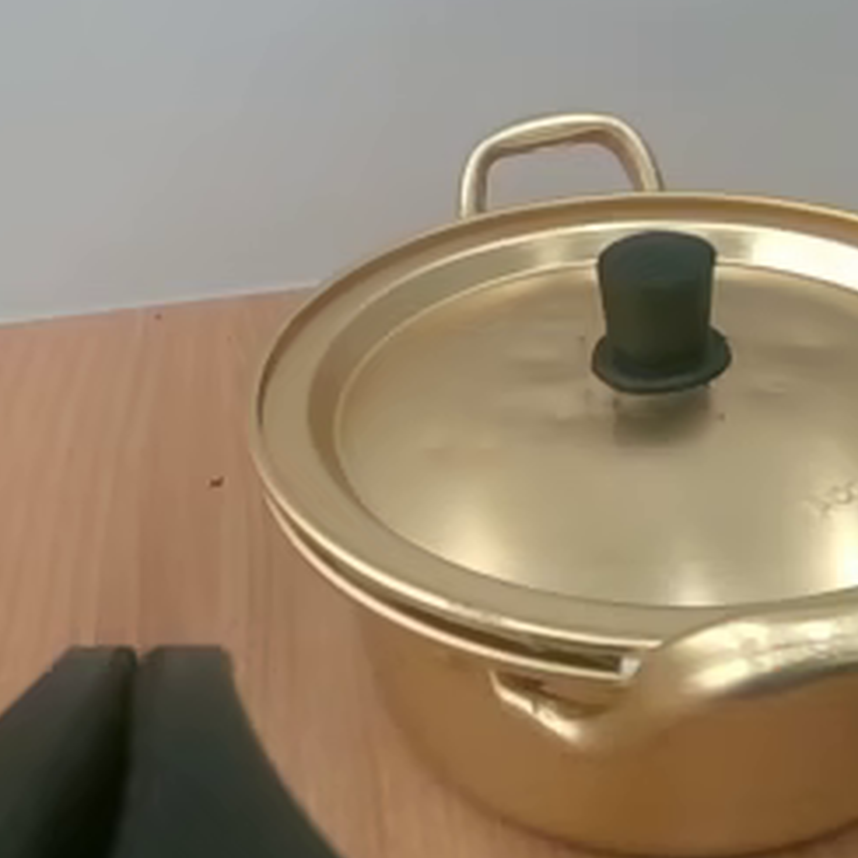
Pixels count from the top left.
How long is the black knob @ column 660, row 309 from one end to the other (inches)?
1.3 in
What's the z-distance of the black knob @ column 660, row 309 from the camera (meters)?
0.265 m
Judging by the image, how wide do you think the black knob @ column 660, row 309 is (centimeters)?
2.1 cm
